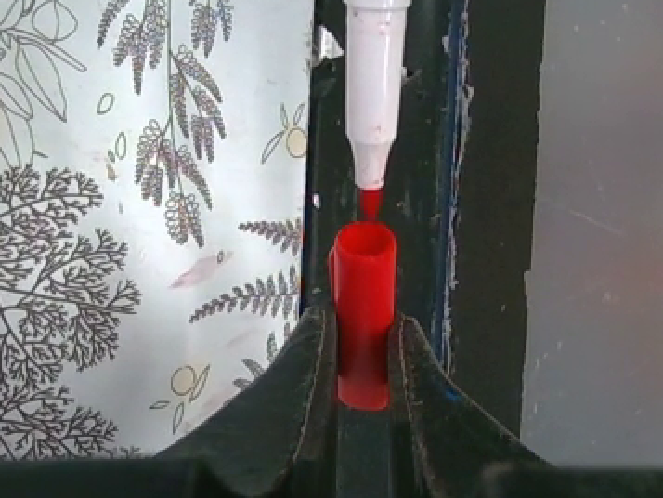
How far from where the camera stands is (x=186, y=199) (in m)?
0.187

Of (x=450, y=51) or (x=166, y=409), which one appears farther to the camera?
(x=450, y=51)

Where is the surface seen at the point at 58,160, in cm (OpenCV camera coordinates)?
(-6.1, -2.0, 16.5)

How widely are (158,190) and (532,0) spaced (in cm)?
18.3

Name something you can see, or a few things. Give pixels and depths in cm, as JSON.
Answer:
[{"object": "red cap", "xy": [363, 277], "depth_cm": 12.7}]

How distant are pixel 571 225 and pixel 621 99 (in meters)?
0.075

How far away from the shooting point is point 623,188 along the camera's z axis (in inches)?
13.97

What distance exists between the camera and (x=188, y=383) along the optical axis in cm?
19.2

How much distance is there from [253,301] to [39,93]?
0.253 ft

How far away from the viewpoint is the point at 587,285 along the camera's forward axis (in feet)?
1.103

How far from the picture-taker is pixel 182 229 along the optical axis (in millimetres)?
188

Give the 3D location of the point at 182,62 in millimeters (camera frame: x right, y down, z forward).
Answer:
(-37, -47, 184)

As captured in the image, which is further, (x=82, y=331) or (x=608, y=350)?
(x=608, y=350)

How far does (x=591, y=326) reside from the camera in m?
0.340

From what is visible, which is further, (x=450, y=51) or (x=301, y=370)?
(x=450, y=51)

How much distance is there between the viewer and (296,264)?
21.4cm

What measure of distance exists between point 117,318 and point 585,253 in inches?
9.06

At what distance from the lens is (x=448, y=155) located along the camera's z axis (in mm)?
260
